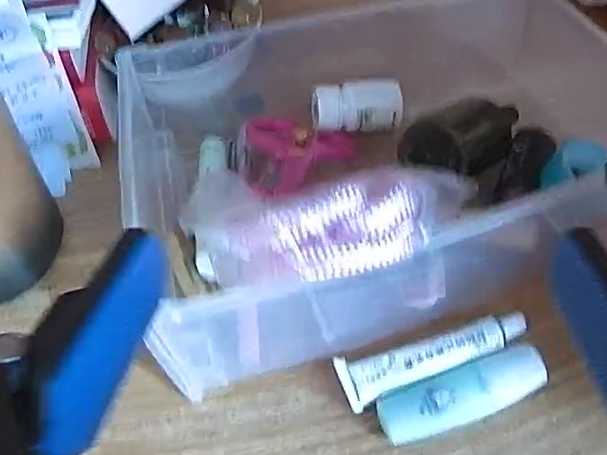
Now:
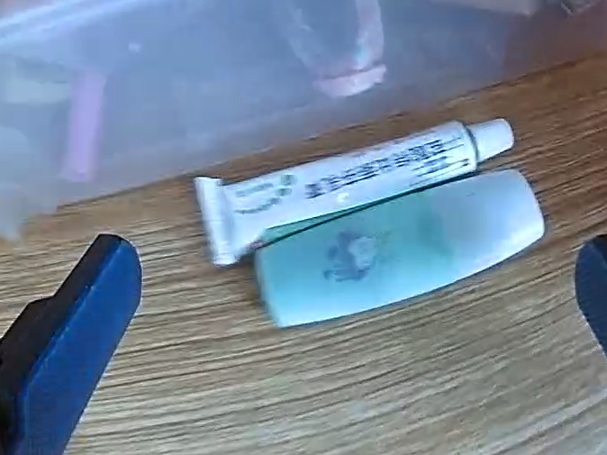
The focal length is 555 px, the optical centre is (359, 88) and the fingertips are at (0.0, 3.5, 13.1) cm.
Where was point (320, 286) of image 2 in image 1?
[418, 419]
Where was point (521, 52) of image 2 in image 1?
[528, 267]
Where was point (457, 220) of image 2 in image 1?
[495, 377]
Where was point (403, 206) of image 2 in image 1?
[464, 371]
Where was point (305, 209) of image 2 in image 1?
[405, 376]
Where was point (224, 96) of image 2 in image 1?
[355, 314]
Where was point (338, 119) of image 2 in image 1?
[415, 318]
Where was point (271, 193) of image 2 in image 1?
[382, 367]
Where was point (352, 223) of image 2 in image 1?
[434, 383]
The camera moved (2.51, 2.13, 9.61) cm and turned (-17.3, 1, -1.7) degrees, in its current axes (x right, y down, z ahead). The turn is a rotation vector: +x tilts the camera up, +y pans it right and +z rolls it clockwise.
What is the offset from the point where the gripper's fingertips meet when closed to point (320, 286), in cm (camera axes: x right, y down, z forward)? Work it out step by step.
Same point in image 1: (418, 419)
Lens distortion: too large to triangulate
Estimated depth ≈ 12.3 cm
Right of the camera ≈ -0.9 cm
Down from the camera ≈ 4.6 cm
From the fingertips = (right, down, depth) - fingertips = (-0.9, 4.6, 12.3) - (0.0, 3.5, 13.1) = (-0.9, 1.1, -0.8) cm
Between the fingers? yes
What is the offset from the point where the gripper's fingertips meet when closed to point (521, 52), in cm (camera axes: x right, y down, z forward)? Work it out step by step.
Same point in image 1: (528, 267)
Lens distortion: too large to triangulate
Estimated depth ≈ 15.9 cm
Right of the camera ≈ 4.8 cm
Down from the camera ≈ -1.1 cm
From the fingertips = (right, down, depth) - fingertips = (4.8, -1.1, 15.9) - (0.0, 3.5, 13.1) = (4.8, -4.6, 2.8) cm
Between the fingers? no
